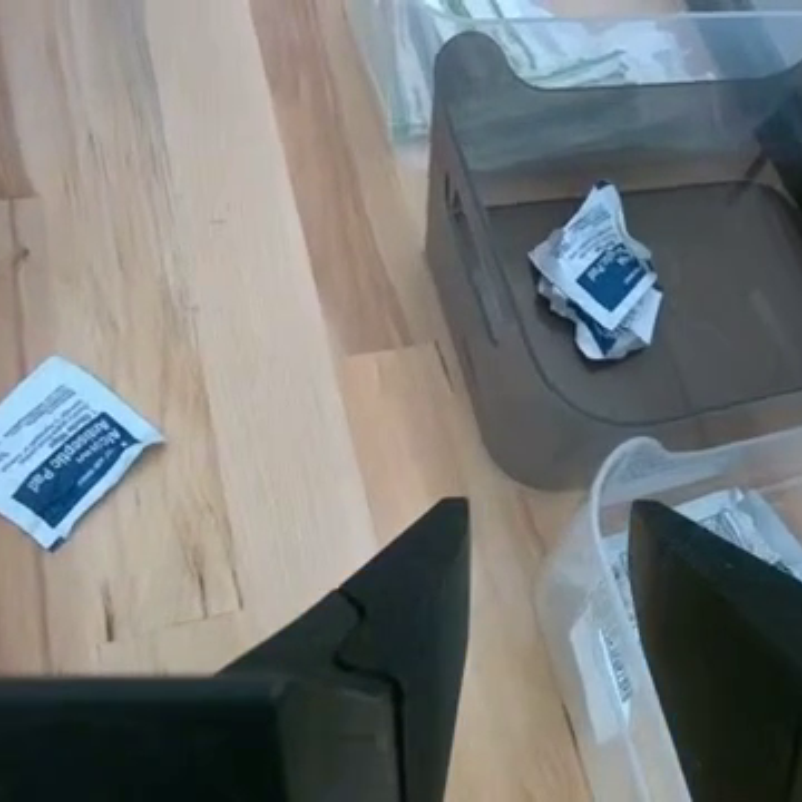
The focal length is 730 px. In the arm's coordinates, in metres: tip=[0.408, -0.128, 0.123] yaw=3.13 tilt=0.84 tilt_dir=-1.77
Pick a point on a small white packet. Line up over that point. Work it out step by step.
Small white packet: at (43, 457)
Going straight down, the gripper lands at: (426, 648)
Gap right in the image ~ -0.123 m
Gap up in the image ~ 0.051 m
Image right, in the arm's axes = (cos(yaw), sin(yaw)) = (cos(3.13), sin(3.13)) = (-1.000, 0.012)
Image up, in the arm's axes = (-sin(yaw), cos(yaw)) = (-0.012, -1.000)
Move = gap right * image right + gap up * image up = -0.123 * (-1.000, 0.012) + 0.051 * (-0.012, -1.000) = (0.122, -0.052) m
New position = tip + move = (0.408, -0.128) + (0.122, -0.052) = (0.530, -0.180) m
Distance to move = sqrt(0.122**2 + (-0.052)**2) = 0.133 m
Lined up before the move (within 0.02 m)? 0.133 >= 0.02, so no
